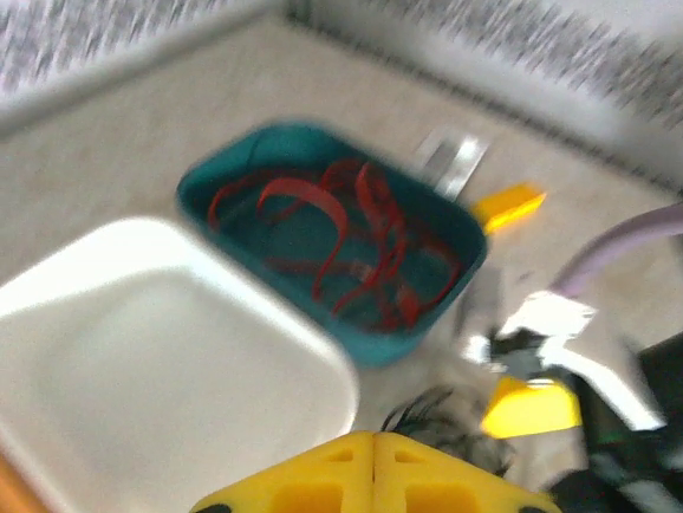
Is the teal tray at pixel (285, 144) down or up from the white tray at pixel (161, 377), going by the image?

up

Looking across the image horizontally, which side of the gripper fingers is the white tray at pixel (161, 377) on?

left

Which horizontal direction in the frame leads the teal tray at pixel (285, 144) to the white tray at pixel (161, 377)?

left

